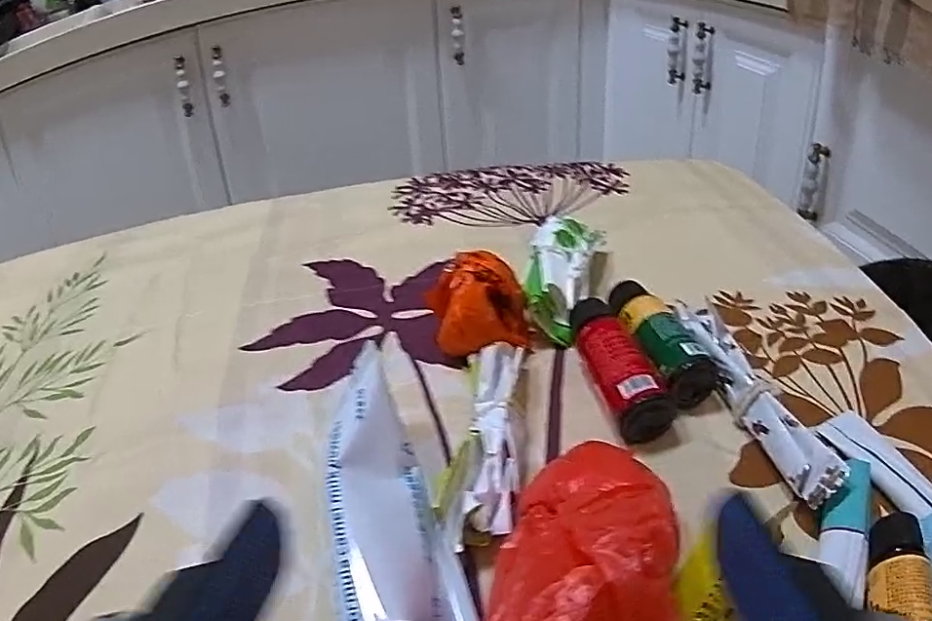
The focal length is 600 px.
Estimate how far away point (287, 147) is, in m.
1.040
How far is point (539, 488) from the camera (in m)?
0.163
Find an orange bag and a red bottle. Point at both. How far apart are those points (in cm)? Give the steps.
Orange bag: at (480, 302), depth ~ 23.9 cm
Red bottle: at (621, 366), depth ~ 22.1 cm
Gap in the image plane ~ 5.9 cm
Depth gap = 23.9 - 22.1 = 1.8 cm
Total distance = sqrt(gap in the image plane**2 + depth gap**2) = sqrt(5.9**2 + 1.8**2) = 6.2 cm
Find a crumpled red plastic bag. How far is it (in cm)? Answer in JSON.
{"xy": [587, 590], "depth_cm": 10.3}
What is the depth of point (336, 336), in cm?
27.7
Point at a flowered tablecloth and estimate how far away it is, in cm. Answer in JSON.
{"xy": [31, 434], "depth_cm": 22.5}
